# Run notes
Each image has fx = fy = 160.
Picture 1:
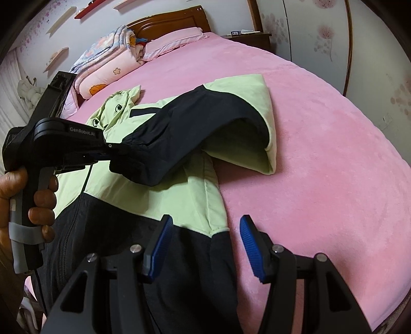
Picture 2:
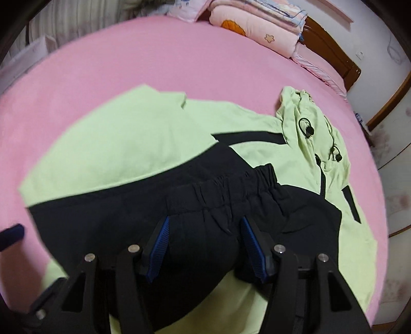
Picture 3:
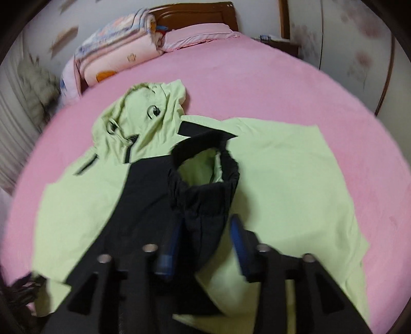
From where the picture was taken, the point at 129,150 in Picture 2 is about 13.9 cm away.
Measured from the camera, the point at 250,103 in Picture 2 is 27.2 cm away.
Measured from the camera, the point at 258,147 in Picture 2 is 20.0 cm away.
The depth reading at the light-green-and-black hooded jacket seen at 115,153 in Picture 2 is 13.4 cm.
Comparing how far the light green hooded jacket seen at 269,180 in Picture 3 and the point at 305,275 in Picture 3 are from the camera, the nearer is the point at 305,275 in Picture 3.
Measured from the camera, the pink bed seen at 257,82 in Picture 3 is 33.4 cm away.
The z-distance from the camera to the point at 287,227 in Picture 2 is 15.4 cm.
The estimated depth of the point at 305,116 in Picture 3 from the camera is 23.1 cm.
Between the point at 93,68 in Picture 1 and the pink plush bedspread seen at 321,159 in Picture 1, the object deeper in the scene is the point at 93,68 in Picture 1.
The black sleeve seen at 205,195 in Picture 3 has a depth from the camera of 11.0 cm.
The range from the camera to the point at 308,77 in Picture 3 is 33.3 cm.
